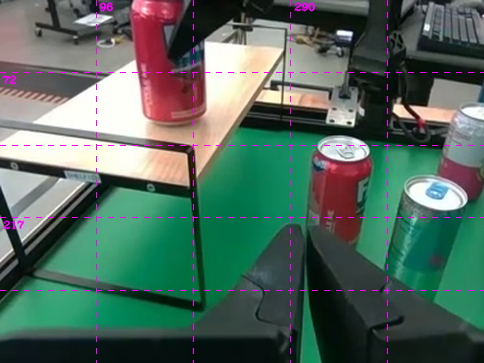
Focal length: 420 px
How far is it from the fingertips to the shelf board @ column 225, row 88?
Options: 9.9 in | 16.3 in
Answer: 16.3 in
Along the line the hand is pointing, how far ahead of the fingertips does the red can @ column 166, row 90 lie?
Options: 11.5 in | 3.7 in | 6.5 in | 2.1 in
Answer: 11.5 in
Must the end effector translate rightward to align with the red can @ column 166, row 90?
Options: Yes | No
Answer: No
